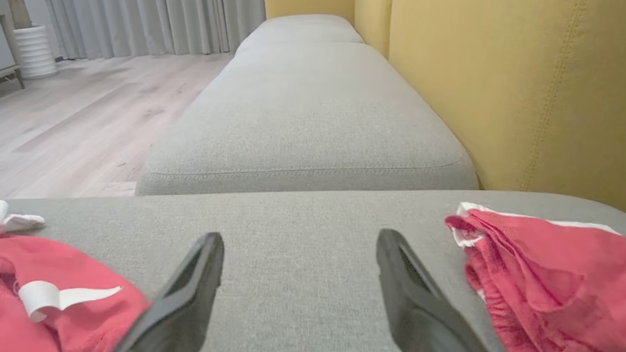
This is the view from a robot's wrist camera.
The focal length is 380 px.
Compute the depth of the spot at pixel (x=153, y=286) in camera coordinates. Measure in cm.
approx. 27.6 cm

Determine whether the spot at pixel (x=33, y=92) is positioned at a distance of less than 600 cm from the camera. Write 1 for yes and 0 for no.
1

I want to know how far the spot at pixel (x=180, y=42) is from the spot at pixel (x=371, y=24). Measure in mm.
approx. 2399 mm

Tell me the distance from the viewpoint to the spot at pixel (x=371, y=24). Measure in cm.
approx. 177.1 cm

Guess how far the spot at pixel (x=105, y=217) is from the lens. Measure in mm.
approx. 383 mm

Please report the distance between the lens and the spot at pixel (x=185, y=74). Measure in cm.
approx. 279.5 cm

